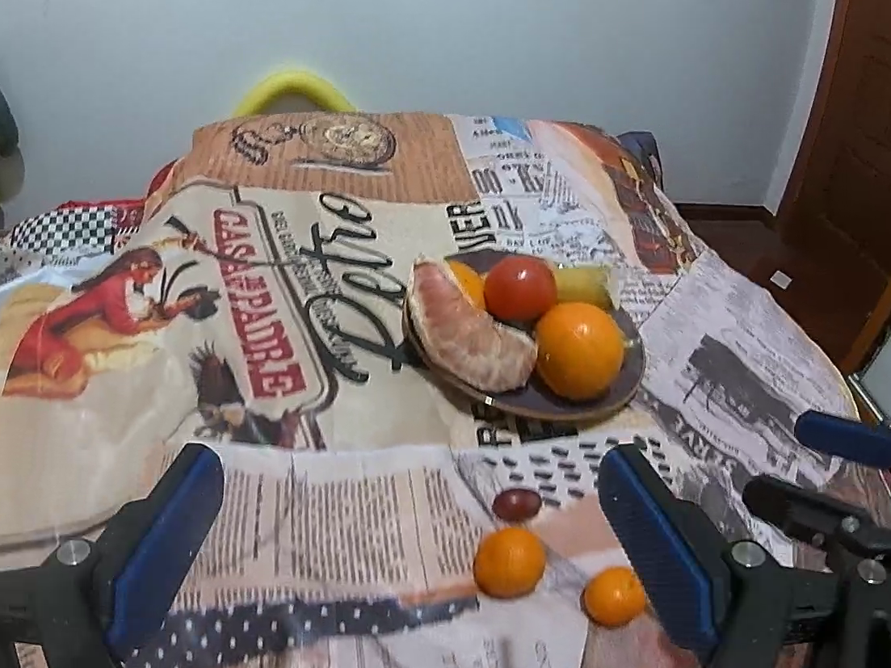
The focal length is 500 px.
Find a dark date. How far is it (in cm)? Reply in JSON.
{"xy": [517, 504], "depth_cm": 26.4}
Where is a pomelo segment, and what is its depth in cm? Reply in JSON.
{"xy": [468, 337], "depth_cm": 31.5}
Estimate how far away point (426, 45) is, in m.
1.268
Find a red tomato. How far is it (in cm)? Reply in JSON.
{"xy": [521, 290], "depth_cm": 32.4}
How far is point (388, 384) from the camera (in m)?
0.336
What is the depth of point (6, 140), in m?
1.026
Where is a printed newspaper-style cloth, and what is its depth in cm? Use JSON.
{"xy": [266, 308], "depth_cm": 38.9}
